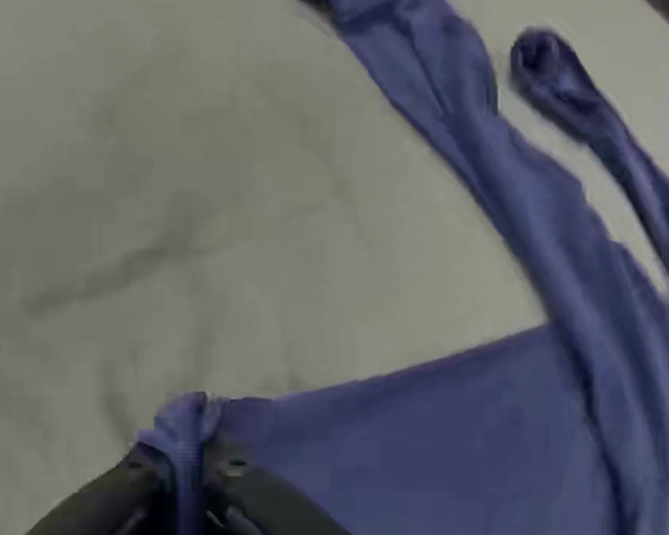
greater camera distance (the surface at (23, 417), the surface at (413, 190)) - The surface at (413, 190)
Euclidean the surface at (170, 35)–the surface at (413, 190) - 17.4 cm
the surface at (460, 380) range from camera - 19.7 cm
camera depth of the surface at (425, 48) - 27.6 cm
the surface at (190, 353)-the surface at (227, 27) closer to camera - The surface at (190, 353)
camera depth of the surface at (170, 35) - 24.1 cm
